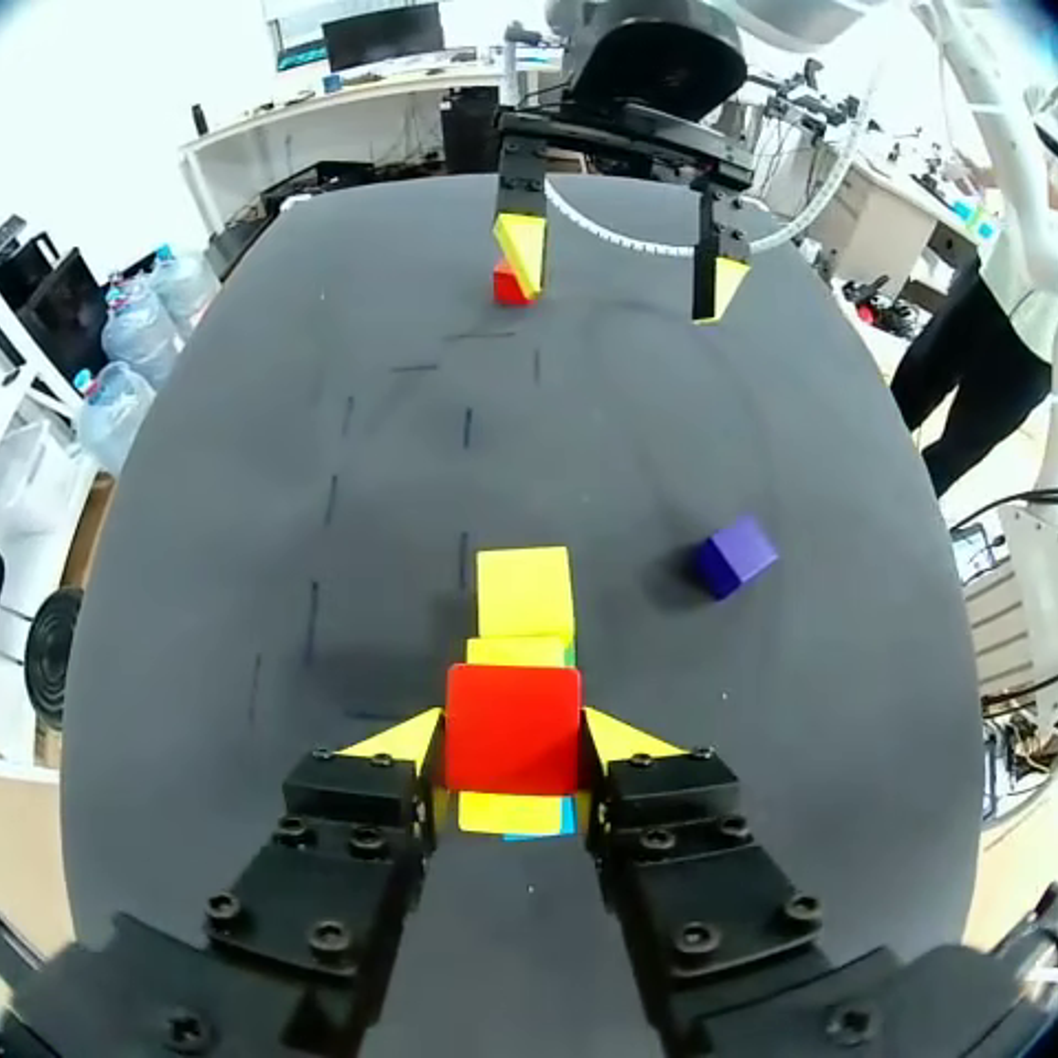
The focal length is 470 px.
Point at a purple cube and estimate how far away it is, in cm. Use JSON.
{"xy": [737, 552], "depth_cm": 22.1}
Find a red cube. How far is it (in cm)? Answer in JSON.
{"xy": [512, 717], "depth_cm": 9.9}
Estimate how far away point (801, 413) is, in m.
0.300
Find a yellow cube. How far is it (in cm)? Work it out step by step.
Location: (525, 583)
Edges: (480, 601), (572, 596)
Size in pixels = √((572 − 480)² + (601 − 596)²) = 92 px
Physical size ≈ 3.0 cm
Depth = focal length × physical size / size in pixels = 470 × 3.0 / 92 = 15.3 cm
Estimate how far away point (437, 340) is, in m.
0.331
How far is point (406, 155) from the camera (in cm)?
212.9
